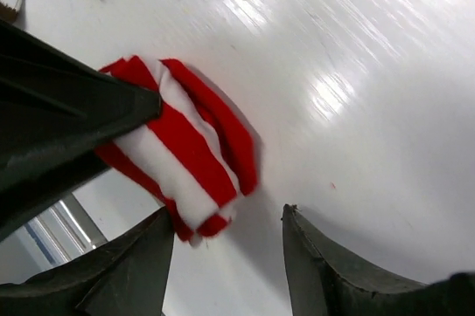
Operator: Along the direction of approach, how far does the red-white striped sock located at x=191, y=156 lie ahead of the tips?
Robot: 1.0 centimetres
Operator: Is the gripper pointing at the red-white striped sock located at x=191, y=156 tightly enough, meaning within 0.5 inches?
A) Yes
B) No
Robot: B) No
